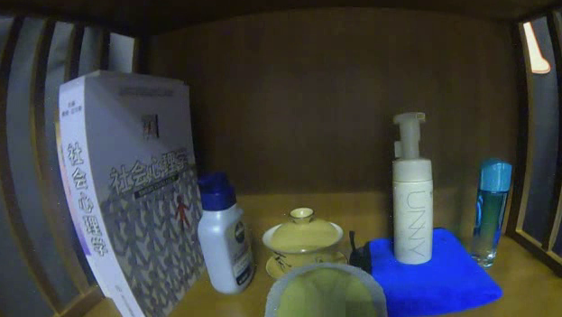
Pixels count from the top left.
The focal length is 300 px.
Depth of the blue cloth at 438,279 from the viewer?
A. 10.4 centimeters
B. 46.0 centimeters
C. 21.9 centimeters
C. 21.9 centimeters
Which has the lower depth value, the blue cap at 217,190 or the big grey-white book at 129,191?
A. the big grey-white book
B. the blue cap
A. the big grey-white book
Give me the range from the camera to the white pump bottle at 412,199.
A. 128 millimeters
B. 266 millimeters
B. 266 millimeters
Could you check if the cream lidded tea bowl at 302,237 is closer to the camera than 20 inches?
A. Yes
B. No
A. Yes
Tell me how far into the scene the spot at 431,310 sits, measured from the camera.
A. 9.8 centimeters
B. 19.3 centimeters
B. 19.3 centimeters
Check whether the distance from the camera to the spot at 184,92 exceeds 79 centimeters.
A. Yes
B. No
B. No
